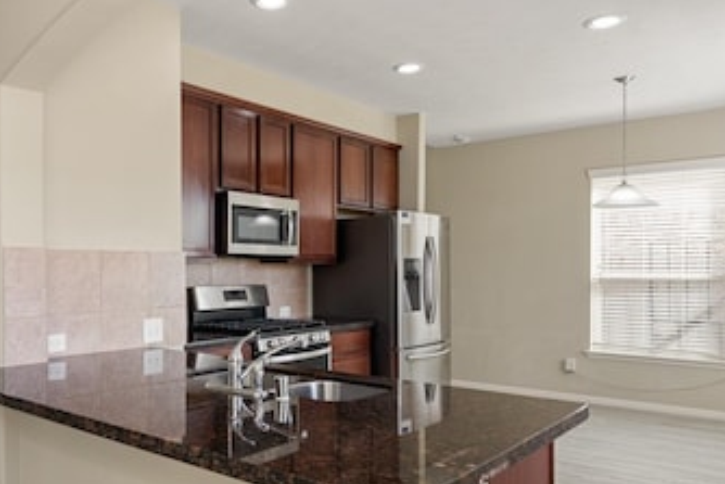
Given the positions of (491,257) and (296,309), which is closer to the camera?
(296,309)

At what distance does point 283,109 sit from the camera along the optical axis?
4.62 meters

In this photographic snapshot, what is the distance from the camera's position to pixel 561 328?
6762mm

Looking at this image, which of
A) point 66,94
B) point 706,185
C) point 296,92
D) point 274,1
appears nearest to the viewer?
point 66,94

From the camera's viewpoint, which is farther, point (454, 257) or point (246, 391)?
point (454, 257)

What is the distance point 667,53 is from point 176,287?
130 inches

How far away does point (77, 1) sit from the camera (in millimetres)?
2110

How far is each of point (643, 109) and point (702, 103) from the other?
0.40m

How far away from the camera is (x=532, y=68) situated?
181 inches

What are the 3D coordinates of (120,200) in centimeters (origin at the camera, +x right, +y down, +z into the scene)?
(-111, -19, 285)

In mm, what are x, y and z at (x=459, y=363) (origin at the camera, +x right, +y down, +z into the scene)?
(973, 1306, 7263)

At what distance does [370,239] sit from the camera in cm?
509

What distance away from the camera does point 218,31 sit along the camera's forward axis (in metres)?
3.65

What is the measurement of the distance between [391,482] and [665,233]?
19.1 feet

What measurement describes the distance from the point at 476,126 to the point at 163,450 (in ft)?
17.7

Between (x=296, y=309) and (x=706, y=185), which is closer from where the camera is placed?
(x=296, y=309)

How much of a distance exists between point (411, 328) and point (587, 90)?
85.6 inches

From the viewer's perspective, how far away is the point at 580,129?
6681 millimetres

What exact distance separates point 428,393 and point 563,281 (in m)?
4.96

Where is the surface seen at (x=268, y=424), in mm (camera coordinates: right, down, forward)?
(-248, 470, 1657)

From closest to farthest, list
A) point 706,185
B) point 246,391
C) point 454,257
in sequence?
point 246,391, point 706,185, point 454,257

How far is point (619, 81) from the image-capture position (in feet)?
16.5

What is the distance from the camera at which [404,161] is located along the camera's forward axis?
5905 mm
